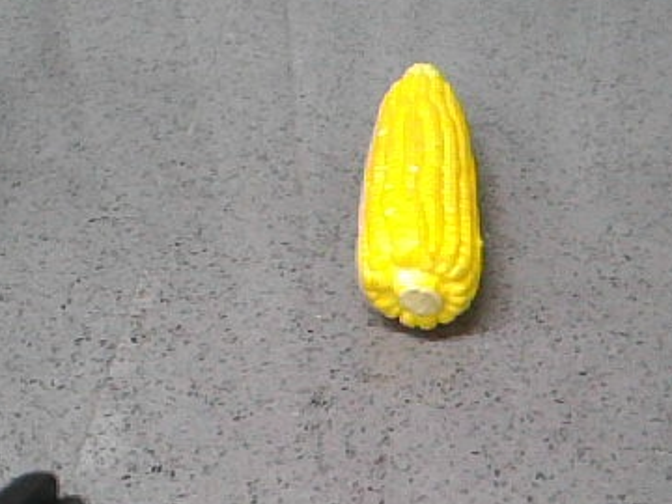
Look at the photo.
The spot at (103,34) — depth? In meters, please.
Roughly 0.574 m
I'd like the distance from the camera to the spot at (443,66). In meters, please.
Roughly 0.540 m
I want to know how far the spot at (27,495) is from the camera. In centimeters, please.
Roughly 10.4 cm
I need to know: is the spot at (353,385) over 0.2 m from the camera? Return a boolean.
True
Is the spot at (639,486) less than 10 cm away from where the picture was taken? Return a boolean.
False
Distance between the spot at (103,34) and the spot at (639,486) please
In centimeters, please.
Roughly 41.6 cm
